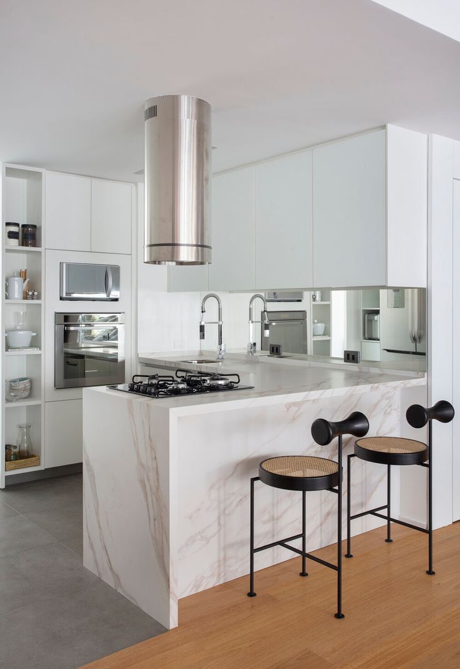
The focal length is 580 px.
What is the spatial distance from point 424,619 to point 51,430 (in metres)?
3.07

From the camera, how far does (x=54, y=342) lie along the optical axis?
14.8 ft

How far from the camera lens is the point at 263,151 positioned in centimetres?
384

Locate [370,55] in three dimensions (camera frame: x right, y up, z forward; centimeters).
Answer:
(58, 115, 238)

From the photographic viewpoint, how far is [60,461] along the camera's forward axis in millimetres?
4574

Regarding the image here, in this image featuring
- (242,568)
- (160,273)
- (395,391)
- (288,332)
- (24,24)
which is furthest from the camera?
(160,273)

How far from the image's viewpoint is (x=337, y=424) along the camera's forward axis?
2.42 m

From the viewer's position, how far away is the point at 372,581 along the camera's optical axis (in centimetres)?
279

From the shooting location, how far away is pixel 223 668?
212 cm

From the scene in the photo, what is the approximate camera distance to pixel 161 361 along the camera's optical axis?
4574 millimetres

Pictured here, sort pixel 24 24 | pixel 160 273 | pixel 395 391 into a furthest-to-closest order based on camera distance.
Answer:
pixel 160 273 → pixel 395 391 → pixel 24 24

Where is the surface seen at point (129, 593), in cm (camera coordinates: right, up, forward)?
(-46, -119, 264)

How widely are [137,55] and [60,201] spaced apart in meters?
2.33

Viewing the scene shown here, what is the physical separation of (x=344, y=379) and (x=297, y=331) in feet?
3.05

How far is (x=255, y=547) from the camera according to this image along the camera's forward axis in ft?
9.71

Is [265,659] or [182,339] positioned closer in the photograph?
[265,659]

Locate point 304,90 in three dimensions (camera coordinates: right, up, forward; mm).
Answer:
(360, 1177, 2775)

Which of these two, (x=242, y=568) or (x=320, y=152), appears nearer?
(x=242, y=568)

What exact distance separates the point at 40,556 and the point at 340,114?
9.42 feet

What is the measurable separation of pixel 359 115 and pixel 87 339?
107 inches

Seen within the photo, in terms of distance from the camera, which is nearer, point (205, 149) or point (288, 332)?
point (205, 149)

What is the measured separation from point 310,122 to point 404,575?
2.45m

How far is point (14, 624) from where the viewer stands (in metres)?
2.42
